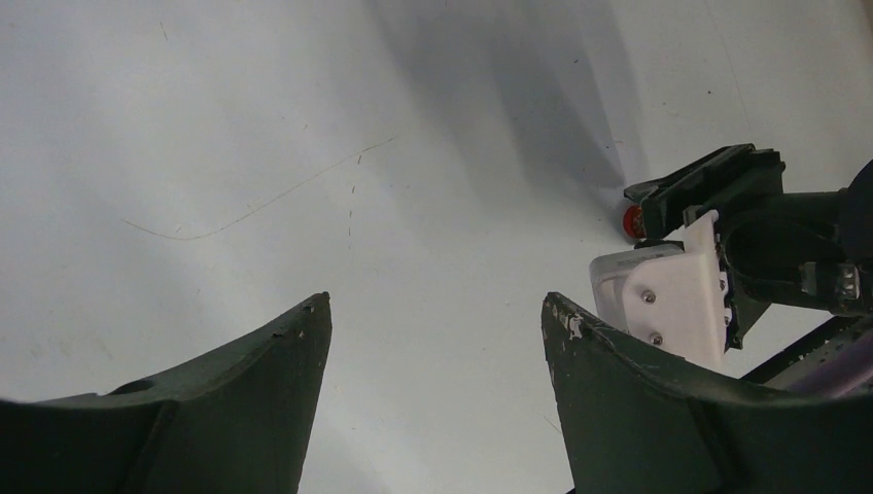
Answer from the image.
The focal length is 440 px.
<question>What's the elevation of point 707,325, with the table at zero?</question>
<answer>15.2 centimeters.</answer>
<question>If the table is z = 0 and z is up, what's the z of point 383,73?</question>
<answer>0.0 centimeters.</answer>
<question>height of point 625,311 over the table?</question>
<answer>14.0 centimeters.</answer>
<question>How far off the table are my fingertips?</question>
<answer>15.0 centimeters.</answer>
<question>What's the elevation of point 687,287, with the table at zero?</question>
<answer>15.0 centimeters.</answer>
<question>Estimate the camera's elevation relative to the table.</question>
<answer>29.0 centimeters.</answer>
